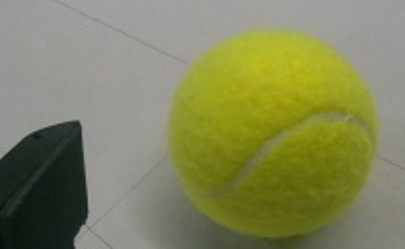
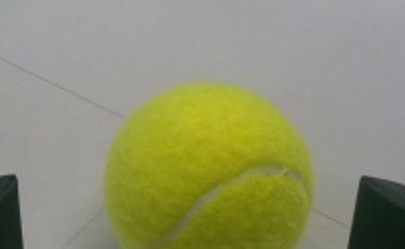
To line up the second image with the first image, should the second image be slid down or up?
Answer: Up.
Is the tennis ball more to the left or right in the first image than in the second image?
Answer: Right.
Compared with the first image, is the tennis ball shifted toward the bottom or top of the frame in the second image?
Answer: Bottom.
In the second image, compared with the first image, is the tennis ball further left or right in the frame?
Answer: Left.
